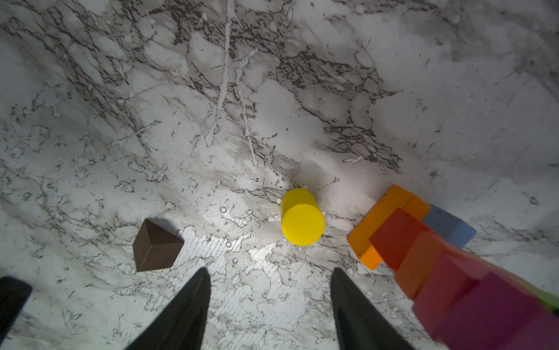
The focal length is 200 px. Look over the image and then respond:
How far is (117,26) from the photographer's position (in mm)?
140

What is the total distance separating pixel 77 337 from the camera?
199 millimetres

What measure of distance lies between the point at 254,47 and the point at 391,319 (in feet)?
0.825

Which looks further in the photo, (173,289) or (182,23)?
(173,289)

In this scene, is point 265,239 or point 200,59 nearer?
point 200,59

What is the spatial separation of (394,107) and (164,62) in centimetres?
17.4

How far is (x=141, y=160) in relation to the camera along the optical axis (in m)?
0.160

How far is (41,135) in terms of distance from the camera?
15.8 cm

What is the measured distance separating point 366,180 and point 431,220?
0.181 feet

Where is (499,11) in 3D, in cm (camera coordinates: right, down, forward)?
(15.4, -9.9, 13.2)

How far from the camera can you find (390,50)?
0.138 metres

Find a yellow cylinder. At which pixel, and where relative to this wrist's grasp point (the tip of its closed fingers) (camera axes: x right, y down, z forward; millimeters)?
[302,220], offset (22, -18, 39)

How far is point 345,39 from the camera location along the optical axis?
138 millimetres

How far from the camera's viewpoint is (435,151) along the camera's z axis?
15.1 cm

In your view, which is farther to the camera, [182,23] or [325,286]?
[325,286]

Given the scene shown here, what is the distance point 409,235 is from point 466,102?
11.0 cm

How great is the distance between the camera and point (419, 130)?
0.487ft

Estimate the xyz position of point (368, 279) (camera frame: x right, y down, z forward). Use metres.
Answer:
(0.087, 0.094, 0.176)
